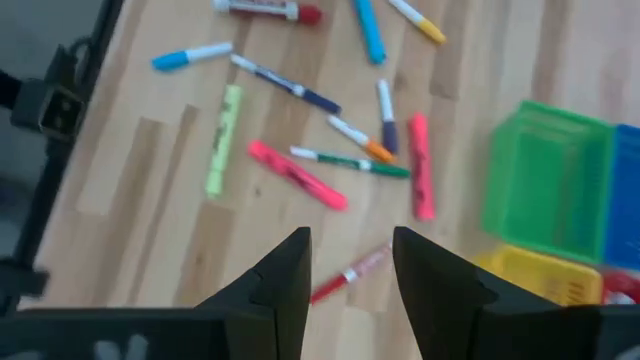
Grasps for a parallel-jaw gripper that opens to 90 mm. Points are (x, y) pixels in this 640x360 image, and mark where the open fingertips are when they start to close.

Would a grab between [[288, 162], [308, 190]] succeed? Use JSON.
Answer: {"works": false, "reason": "too_narrow"}

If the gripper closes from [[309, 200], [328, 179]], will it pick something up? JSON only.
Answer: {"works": true}

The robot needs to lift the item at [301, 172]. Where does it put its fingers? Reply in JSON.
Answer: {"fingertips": [[289, 191], [307, 162]]}

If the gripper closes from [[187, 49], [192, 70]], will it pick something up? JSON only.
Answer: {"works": true}

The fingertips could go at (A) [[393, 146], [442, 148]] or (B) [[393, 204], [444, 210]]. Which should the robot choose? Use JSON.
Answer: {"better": "A", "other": "off_balance"}

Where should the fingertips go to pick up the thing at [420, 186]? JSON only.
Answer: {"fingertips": [[405, 166], [434, 165]]}

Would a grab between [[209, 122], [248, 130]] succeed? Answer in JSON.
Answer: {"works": true}

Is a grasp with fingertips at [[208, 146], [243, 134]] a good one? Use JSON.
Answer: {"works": true}

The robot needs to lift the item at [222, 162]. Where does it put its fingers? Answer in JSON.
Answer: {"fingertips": [[208, 139], [242, 145]]}

